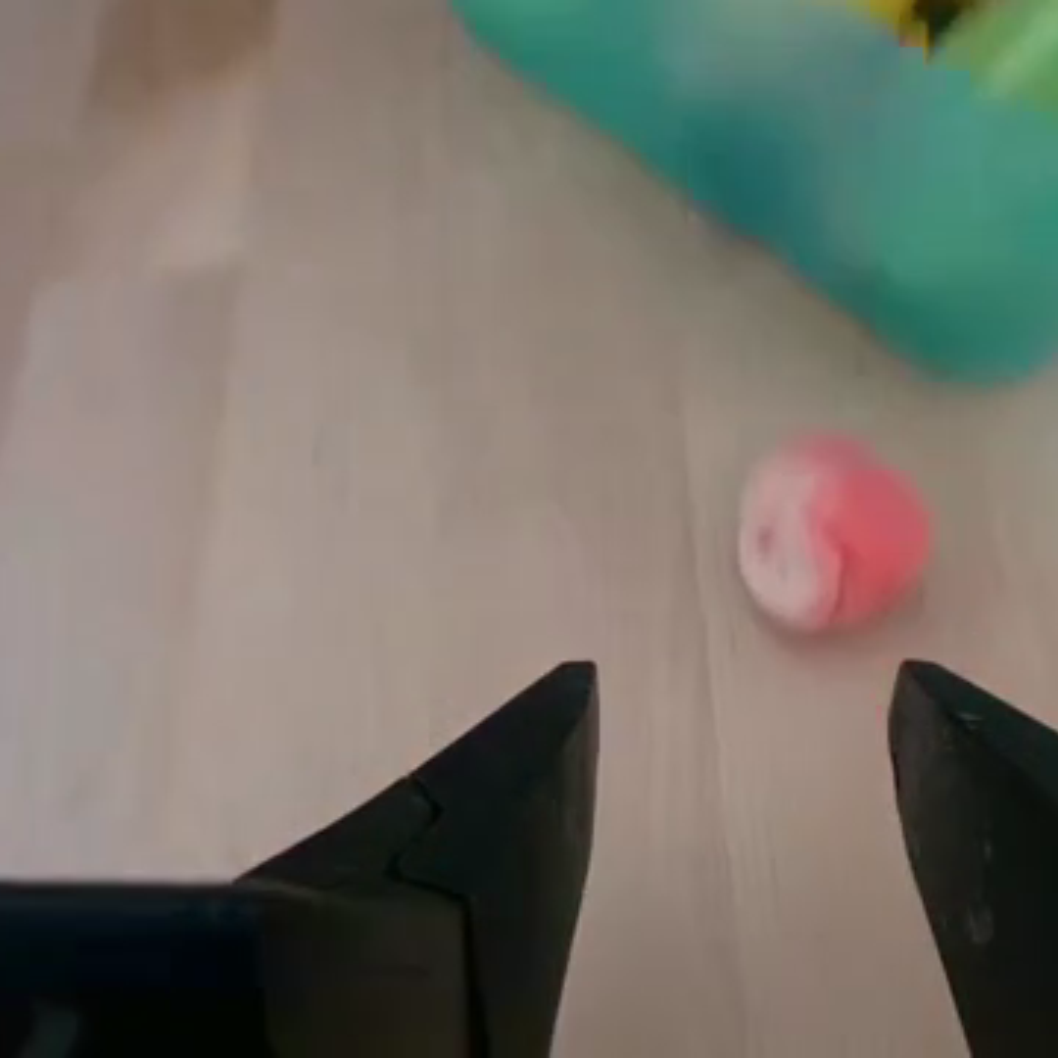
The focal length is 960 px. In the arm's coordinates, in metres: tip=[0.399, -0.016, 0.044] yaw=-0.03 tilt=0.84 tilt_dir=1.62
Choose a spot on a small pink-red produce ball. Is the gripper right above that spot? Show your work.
Small pink-red produce ball: pixel (833, 515)
Going straight down, the gripper lands at: (741, 794)
Gap right in the image ≈ 0.016 m
Gap up in the image ≈ 0.035 m
Image right, in the arm's axes = (cos(yaw), sin(yaw)) = (cos(-0.03), sin(-0.03)) = (1.000, -0.030)
Image up, in the arm's axes = (-sin(yaw), cos(yaw)) = (0.030, 1.000)
Move = gap right × image right + gap up × image up = 0.016 × (1.000, -0.030) + 0.035 × (0.030, 1.000) = (0.017, 0.035) m
Goal = tip + move = (0.399, -0.016) + (0.017, 0.035) = (0.416, 0.019) m
Distance to move = √(0.017² + 0.035²) = 0.039 m
Lined up (within 0.02 m)? 0.039 ≥ 0.02, so no
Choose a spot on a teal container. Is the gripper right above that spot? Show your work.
Teal container: pixel (971, 204)
Going straight down, the gripper lands at: (741, 794)
Gap right in the image ≈ 0.036 m
Gap up in the image ≈ 0.069 m
Image right, in the arm's axes = (cos(yaw), sin(yaw)) = (cos(-0.03), sin(-0.03)) = (1.000, -0.030)
Image up, in the arm's axes = (-sin(yaw), cos(yaw)) = (0.030, 1.000)
Move = gap right × image right + gap up × image up = 0.036 × (1.000, -0.030) + 0.069 × (0.030, 1.000) = (0.038, 0.068) m
Goal = tip + move = (0.399, -0.016) + (0.038, 0.068) = (0.437, 0.052) m
Distance to move = √(0.038² + 0.068²) = 0.078 m
Lined up (within 0.02 m)? 0.078 ≥ 0.02, so no
